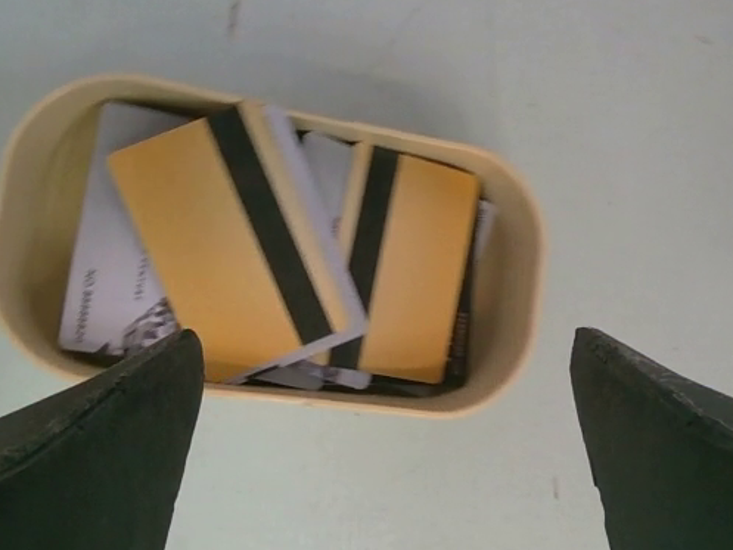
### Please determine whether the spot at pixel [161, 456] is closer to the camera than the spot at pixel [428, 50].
yes

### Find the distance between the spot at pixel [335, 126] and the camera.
22.6 cm

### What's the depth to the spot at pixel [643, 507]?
10.6 cm

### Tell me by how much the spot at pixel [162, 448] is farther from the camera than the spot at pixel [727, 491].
4.6 cm

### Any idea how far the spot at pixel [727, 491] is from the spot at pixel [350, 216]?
17.5 cm

